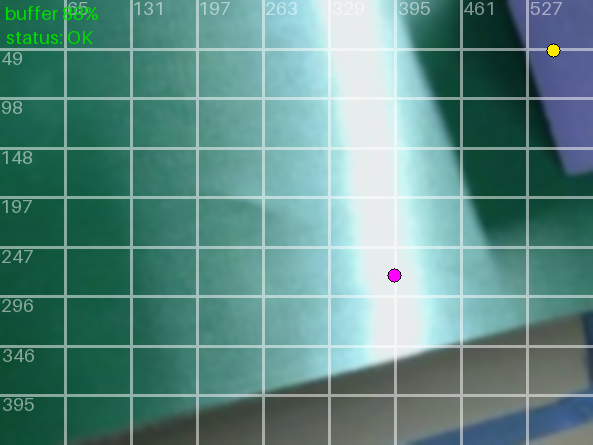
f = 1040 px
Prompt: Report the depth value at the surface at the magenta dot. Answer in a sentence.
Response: The surface at the magenta dot sits about 23.6 centimetres away.

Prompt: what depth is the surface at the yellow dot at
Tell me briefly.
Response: Roughly 24.6 centimetres.

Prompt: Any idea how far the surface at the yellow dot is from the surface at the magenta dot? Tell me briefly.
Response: Just about 6.7 centimetres.

